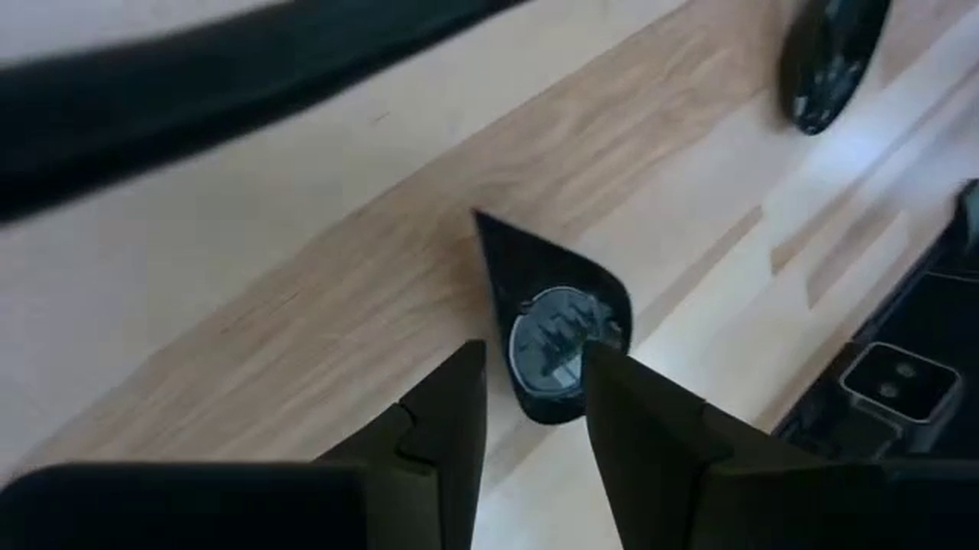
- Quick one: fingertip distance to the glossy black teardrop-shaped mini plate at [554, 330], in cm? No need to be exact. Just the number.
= 5
